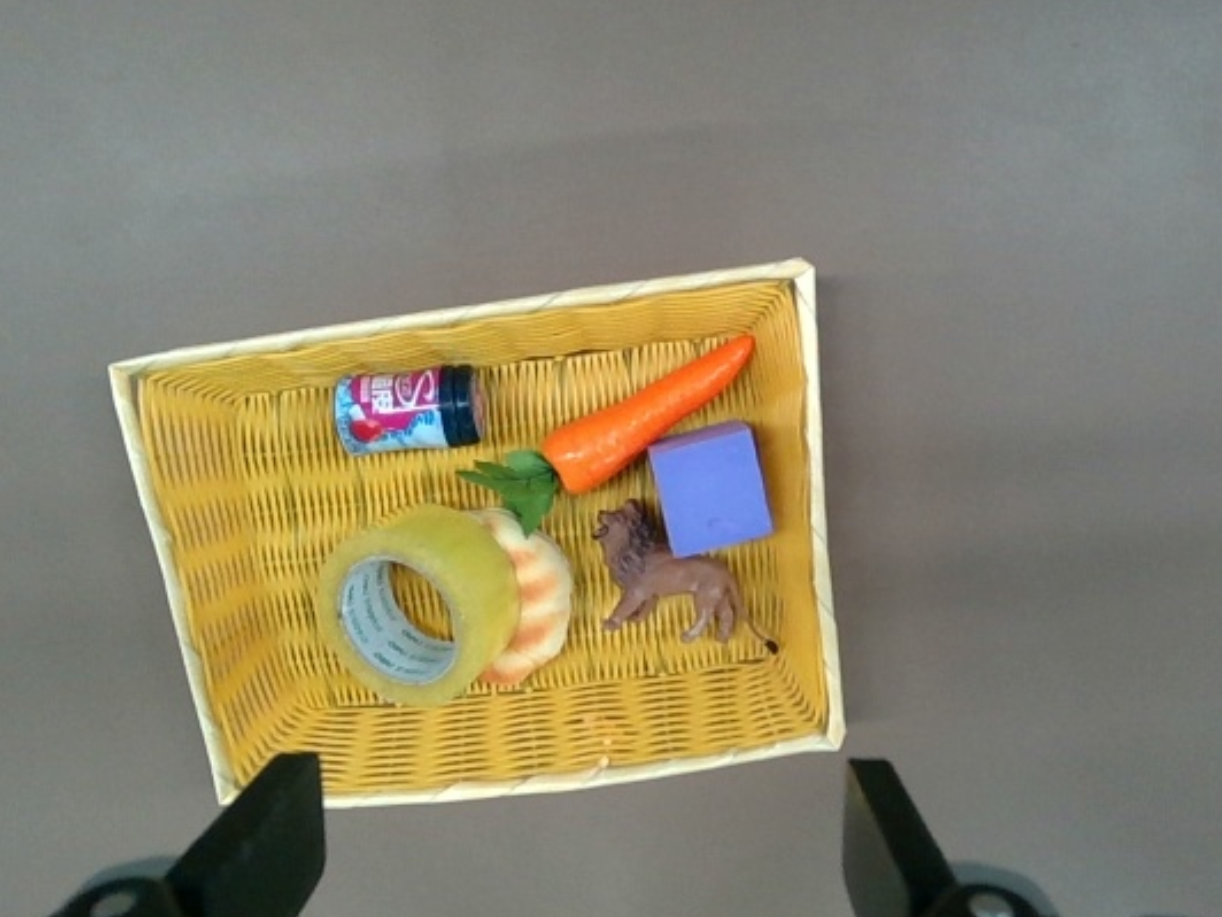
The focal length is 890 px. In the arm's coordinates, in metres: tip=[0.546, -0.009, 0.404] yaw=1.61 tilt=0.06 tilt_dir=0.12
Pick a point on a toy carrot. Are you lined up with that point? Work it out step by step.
Toy carrot: at (591, 447)
Spot straight below the gripper: (623, 446)
Offset right in the picture ≈ -0.018 m
Offset up in the picture ≈ 0.000 m
Picture right, in the arm's axes = (cos(yaw), sin(yaw)) = (cos(1.61), sin(1.61)) = (-0.039, 0.999)
Picture up, in the arm's axes = (-sin(yaw), cos(yaw)) = (-0.999, -0.039)
Move = offset right * picture right + offset up * picture up = -0.018 * (-0.039, 0.999) + 0.000 * (-0.999, -0.039) = (0.001, -0.018) m
New position = tip + move = (0.546, -0.009) + (0.001, -0.018) = (0.547, -0.027) m
Distance to move = sqrt(0.001^2 + (-0.018)^2) = 0.018 m
Lined up (within 0.02 m)? 0.018 < 0.02, so yes
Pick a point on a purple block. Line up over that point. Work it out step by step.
Purple block: at (708, 476)
Spot straight below the gripper: (623, 446)
Offset right in the picture ≈ 0.048 m
Offset up in the picture ≈ -0.014 m
Picture right, in the arm's axes = (cos(yaw), sin(yaw)) = (cos(1.61), sin(1.61)) = (-0.039, 0.999)
Picture up, in the arm's axes = (-sin(yaw), cos(yaw)) = (-0.999, -0.039)
Move = offset right * picture right + offset up * picture up = 0.048 * (-0.039, 0.999) + (-0.014) * (-0.999, -0.039) = (0.012, 0.048) m
New position = tip + move = (0.546, -0.009) + (0.012, 0.048) = (0.558, 0.039) m
Distance to move = sqrt(0.012^2 + 0.048^2) = 0.049 m
Already lined up (within 0.02 m)? 0.049 >= 0.02, so no
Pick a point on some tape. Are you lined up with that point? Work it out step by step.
Tape: at (412, 669)
Spot straight below the gripper: (623, 446)
Offset right in the picture ≈ -0.129 m
Offset up in the picture ≈ -0.133 m
Picture right, in the arm's axes = (cos(yaw), sin(yaw)) = (cos(1.61), sin(1.61)) = (-0.039, 0.999)
Picture up, in the arm's axes = (-sin(yaw), cos(yaw)) = (-0.999, -0.039)
Move = offset right * picture right + offset up * picture up = -0.129 * (-0.039, 0.999) + (-0.133) * (-0.999, -0.039) = (0.138, -0.124) m
New position = tip + move = (0.546, -0.009) + (0.138, -0.124) = (0.684, -0.133) m
Distance to move = sqrt(0.138^2 + (-0.124)^2) = 0.186 m
Lined up (within 0.02 m)? 0.186 >= 0.02, so no
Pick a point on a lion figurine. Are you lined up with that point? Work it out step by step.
Lion figurine: at (642, 566)
Spot straight below the gripper: (623, 446)
Offset right in the picture ≈ 0.010 m
Offset up in the picture ≈ -0.076 m
Picture right, in the arm's axes = (cos(yaw), sin(yaw)) = (cos(1.61), sin(1.61)) = (-0.039, 0.999)
Picture up, in the arm's axes = (-sin(yaw), cos(yaw)) = (-0.999, -0.039)
Move = offset right * picture right + offset up * picture up = 0.010 * (-0.039, 0.999) + (-0.076) * (-0.999, -0.039) = (0.076, 0.013) m
New position = tip + move = (0.546, -0.009) + (0.076, 0.013) = (0.622, 0.004) m
Distance to move = sqrt(0.076^2 + 0.013^2) = 0.077 m
Lined up (within 0.02 m)? 0.077 >= 0.02, so no
